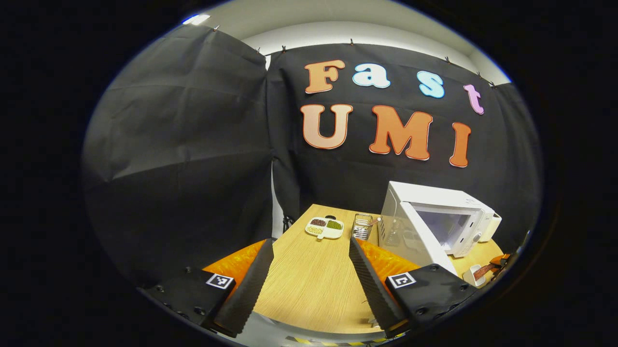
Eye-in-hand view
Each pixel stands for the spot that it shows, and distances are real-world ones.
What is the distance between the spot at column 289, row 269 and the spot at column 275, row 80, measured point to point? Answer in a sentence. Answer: In the real scene, the spot at column 289, row 269 and the spot at column 275, row 80 are separated by 52.1 in, point to point.
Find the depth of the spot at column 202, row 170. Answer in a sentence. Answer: The spot at column 202, row 170 appears at a camera distance of 22.8 in.
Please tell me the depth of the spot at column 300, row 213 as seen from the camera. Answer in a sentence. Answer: The distance from the camera to the spot at column 300, row 213 is 48.6 in.
